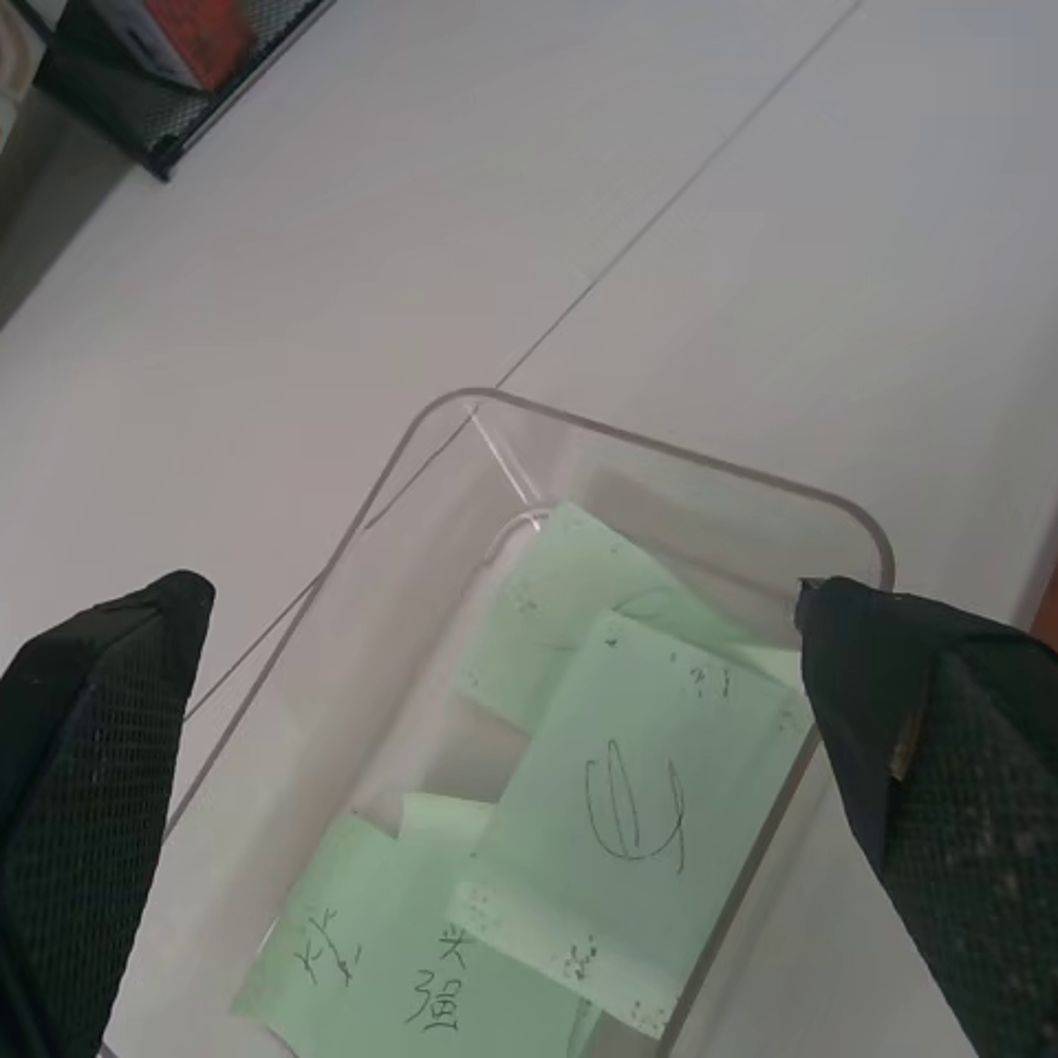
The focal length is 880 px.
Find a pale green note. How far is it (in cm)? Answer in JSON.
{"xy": [613, 849], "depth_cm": 16.7}
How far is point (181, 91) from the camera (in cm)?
37.3
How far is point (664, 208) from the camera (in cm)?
25.3
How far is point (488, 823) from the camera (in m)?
0.186
